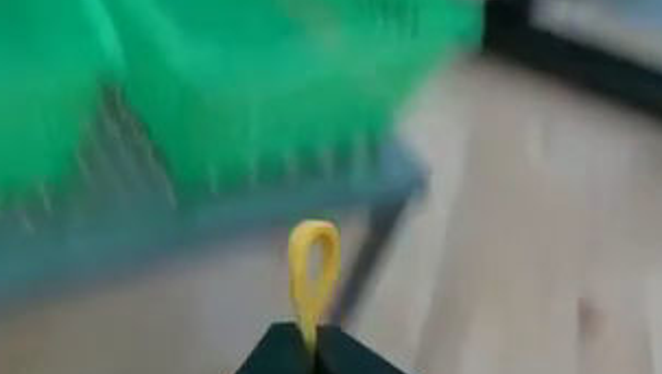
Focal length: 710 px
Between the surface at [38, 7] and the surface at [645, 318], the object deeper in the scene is the surface at [645, 318].
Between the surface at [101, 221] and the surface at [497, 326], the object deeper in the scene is the surface at [497, 326].
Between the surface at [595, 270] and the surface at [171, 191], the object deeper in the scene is the surface at [595, 270].
